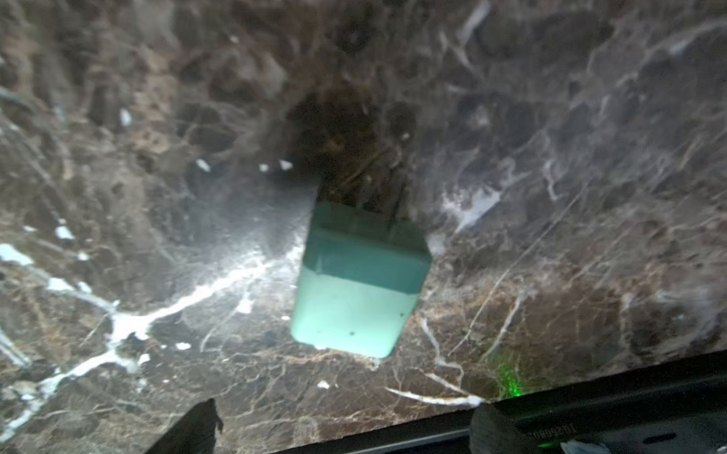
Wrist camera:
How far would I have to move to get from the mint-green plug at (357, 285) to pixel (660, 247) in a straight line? 0.126 metres.
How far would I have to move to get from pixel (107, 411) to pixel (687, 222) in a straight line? 0.288 metres.
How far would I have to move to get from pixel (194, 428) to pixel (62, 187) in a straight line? 0.097 metres.
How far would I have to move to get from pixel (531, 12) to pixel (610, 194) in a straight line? 0.068 metres.
